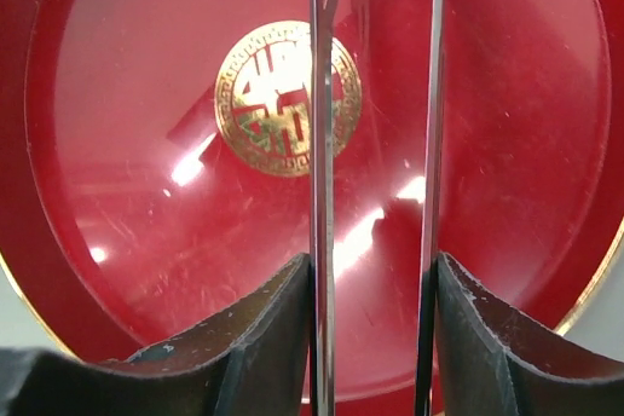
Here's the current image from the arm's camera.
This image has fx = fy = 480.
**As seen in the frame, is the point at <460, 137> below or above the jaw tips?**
Above

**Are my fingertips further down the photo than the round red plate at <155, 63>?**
Yes

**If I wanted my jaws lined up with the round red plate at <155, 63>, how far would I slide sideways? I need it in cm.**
Left: 10.7 centimeters

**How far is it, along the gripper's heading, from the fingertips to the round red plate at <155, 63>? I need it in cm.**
About 11.7 centimeters

